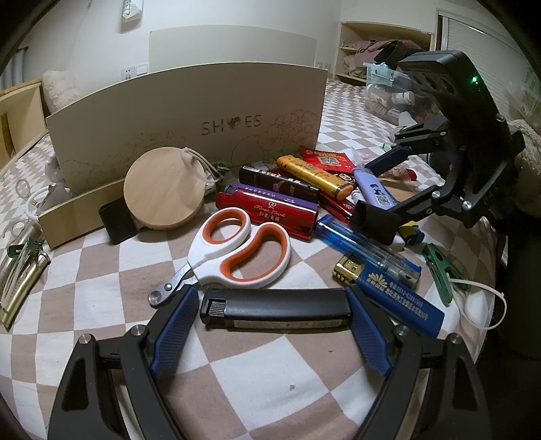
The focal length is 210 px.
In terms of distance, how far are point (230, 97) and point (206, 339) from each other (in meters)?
0.195

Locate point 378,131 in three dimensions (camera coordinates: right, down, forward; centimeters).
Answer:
(27.1, -24.7, 41.5)

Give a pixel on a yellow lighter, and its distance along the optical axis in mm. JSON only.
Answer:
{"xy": [312, 176], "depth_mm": 175}

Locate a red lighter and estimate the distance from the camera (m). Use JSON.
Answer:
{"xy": [266, 213], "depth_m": 0.151}

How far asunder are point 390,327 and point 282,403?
0.055 meters

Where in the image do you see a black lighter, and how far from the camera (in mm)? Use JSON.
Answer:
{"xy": [276, 308], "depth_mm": 96}

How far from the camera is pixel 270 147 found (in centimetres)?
22.7

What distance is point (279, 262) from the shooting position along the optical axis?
0.403ft

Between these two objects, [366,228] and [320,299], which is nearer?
[320,299]

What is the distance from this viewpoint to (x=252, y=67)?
0.152 m

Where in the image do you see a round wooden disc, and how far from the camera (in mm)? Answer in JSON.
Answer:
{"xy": [164, 189], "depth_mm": 137}

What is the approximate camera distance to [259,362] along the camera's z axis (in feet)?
0.264

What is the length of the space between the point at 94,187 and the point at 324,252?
0.696 feet

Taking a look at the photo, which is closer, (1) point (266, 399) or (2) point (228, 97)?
(1) point (266, 399)

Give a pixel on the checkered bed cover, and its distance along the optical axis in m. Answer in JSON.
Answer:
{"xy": [101, 304], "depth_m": 0.089}

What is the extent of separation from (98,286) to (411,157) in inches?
18.83

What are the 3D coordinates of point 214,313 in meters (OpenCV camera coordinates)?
(-0.026, 0.039, 0.092)

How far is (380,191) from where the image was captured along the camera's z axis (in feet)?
0.534

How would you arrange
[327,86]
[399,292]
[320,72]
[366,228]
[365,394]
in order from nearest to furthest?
1. [365,394]
2. [399,292]
3. [366,228]
4. [320,72]
5. [327,86]

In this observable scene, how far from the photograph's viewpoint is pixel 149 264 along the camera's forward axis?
0.390 ft

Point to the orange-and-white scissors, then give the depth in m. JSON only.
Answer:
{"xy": [236, 254], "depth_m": 0.126}

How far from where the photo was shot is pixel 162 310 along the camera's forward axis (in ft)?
0.267

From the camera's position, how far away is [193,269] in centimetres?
11.6
